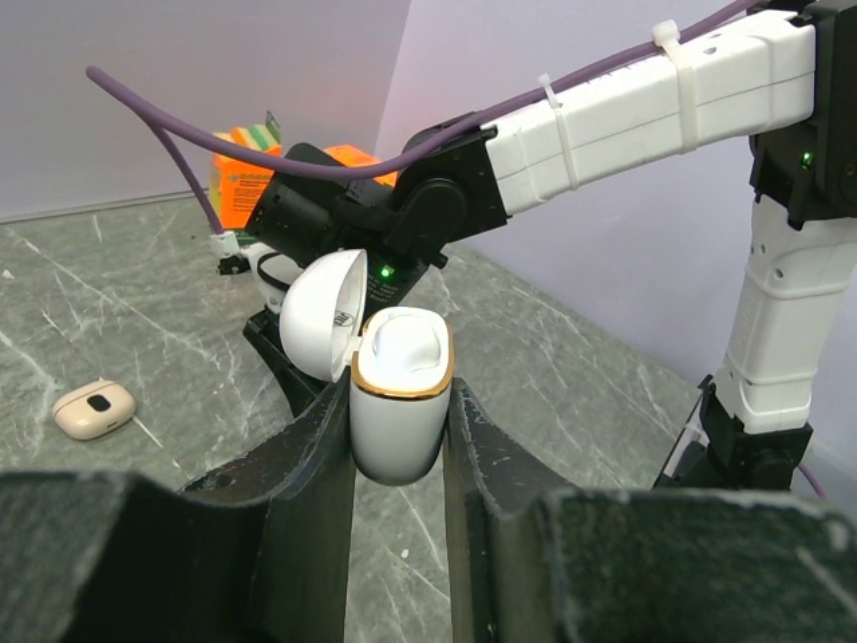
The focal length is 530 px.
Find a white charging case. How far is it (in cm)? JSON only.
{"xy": [399, 361], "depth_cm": 11.4}
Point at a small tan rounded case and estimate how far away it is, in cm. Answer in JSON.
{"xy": [99, 407], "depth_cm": 41.1}
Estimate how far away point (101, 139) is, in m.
0.652
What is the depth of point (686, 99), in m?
0.288
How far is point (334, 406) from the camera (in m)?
0.116
